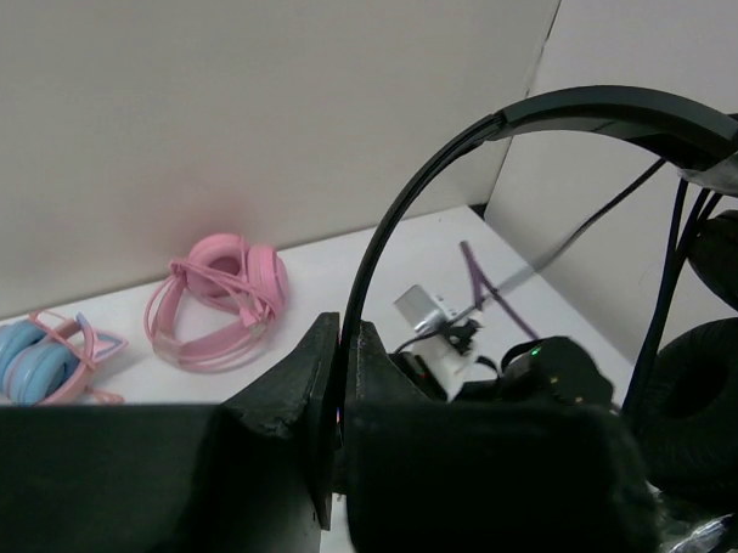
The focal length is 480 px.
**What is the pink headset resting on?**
The pink headset is resting on a white surface.

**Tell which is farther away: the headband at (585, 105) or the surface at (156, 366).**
surface at (156, 366)

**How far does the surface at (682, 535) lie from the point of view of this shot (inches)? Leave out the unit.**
5.4

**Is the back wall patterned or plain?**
The back wall is plain, with no clear pattern.

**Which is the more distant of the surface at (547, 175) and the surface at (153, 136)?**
surface at (547, 175)

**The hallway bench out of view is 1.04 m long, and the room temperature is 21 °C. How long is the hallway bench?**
The hallway bench is 1.04 m long.

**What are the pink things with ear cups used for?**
Listening

